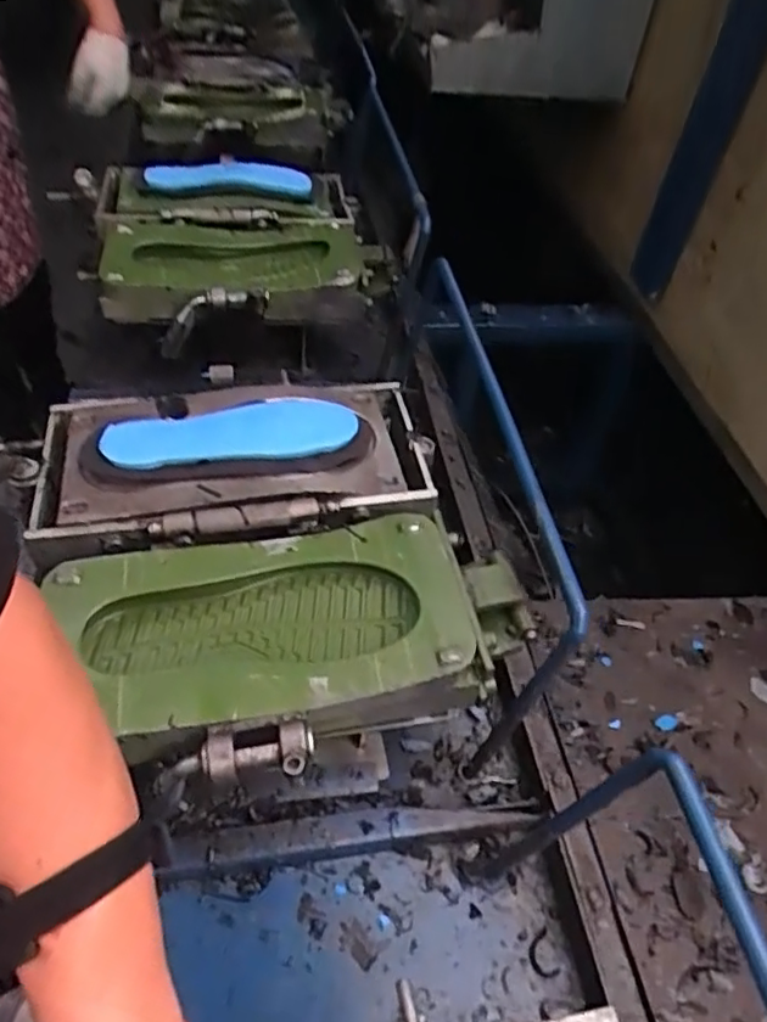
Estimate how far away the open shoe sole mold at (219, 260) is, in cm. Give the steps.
Edges: (77, 271), (394, 269)
Real size ~ 43.1 cm
Size in the image = sqrt((394 - 77)**2 + (271 - 269)**2) = 317 px
Focal length ~ 710 px
Distance from the camera = focal length * real size / size in the image = 710 * 43.1 / 317 = 96.5 cm
